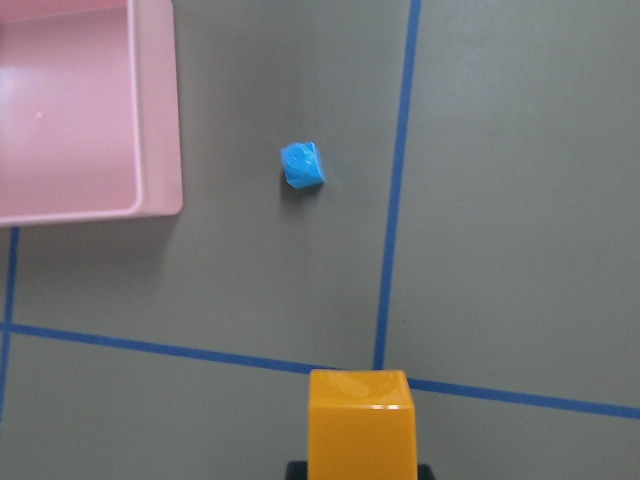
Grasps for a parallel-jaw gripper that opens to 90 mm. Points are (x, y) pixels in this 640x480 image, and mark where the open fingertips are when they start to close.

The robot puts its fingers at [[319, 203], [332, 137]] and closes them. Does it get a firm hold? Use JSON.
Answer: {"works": false, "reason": "slips"}

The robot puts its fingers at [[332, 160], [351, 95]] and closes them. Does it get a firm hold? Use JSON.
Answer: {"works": false, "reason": "misses"}

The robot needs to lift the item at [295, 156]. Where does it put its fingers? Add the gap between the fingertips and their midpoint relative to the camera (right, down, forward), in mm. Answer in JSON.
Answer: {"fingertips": [[276, 173], [330, 159]], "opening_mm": 52, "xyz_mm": [-16, -67, 429]}

